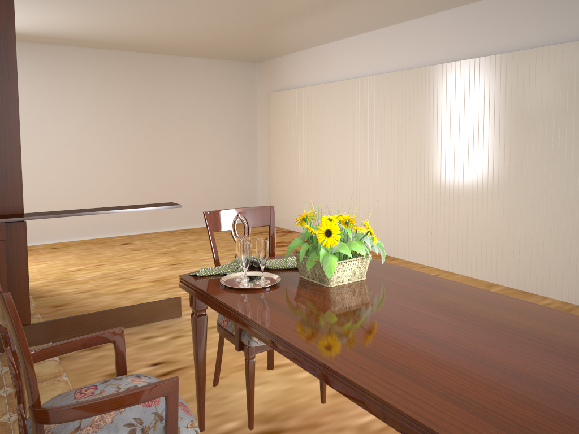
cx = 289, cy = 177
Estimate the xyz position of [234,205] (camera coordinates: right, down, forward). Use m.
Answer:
(-0.84, 0.44, 7.62)

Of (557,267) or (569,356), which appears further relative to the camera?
(557,267)

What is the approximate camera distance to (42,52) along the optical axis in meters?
6.08

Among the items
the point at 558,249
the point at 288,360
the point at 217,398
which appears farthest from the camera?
the point at 558,249

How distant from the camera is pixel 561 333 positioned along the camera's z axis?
1.20m

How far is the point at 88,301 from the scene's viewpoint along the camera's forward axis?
3.91 metres

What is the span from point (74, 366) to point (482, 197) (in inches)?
134

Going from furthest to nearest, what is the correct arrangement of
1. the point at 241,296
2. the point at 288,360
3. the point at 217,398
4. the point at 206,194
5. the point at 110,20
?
the point at 206,194
the point at 110,20
the point at 288,360
the point at 217,398
the point at 241,296

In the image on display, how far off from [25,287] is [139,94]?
13.7 ft

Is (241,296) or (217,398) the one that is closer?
(241,296)

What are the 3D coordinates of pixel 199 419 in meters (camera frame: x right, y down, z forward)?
(-0.32, 0.86, 1.76)

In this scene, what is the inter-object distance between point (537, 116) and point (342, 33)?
8.14ft

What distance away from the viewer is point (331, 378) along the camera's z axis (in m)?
1.03

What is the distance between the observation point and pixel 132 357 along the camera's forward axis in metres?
2.87

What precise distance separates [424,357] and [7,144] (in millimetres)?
2835

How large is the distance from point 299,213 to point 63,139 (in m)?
3.17

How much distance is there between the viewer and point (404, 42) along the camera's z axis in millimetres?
5146

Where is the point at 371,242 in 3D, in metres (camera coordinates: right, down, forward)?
(0.28, 0.22, 1.72)

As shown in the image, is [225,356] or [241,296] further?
[225,356]

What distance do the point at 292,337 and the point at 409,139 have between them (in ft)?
13.5

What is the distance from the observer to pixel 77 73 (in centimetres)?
631

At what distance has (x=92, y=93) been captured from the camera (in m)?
6.42

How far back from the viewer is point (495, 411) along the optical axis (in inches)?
33.9
